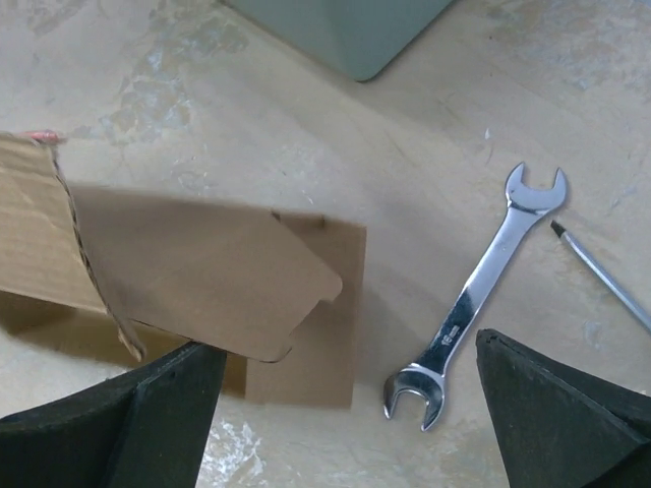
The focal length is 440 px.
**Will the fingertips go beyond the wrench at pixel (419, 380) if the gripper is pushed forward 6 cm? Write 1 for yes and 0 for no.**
1

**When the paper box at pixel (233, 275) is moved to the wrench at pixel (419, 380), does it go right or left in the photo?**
right

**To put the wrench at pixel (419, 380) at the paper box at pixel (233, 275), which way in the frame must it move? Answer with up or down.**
up

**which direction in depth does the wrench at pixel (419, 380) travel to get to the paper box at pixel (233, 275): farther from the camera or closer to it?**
closer

